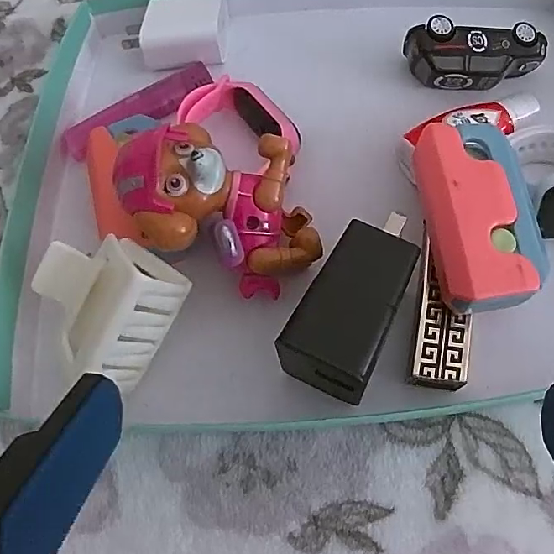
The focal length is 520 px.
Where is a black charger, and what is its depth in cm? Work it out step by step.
Location: (347, 312)
Edges: (305, 291), (390, 327)
Apparent span = sqrt((390 - 305)^2 + (327 - 291)^2) = 92 px
True span: about 2.8 cm
Distance from the camera = focal length * true span / apparent span = 520 * 2.8 / 92 = 15.8 cm
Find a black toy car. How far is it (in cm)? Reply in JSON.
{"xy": [474, 52], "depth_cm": 22.4}
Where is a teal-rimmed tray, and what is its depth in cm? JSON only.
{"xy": [28, 225], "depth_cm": 19.4}
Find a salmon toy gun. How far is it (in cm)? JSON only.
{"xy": [481, 216], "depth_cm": 16.9}
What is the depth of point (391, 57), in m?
0.26
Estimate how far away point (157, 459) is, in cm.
16.8
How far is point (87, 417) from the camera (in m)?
0.09
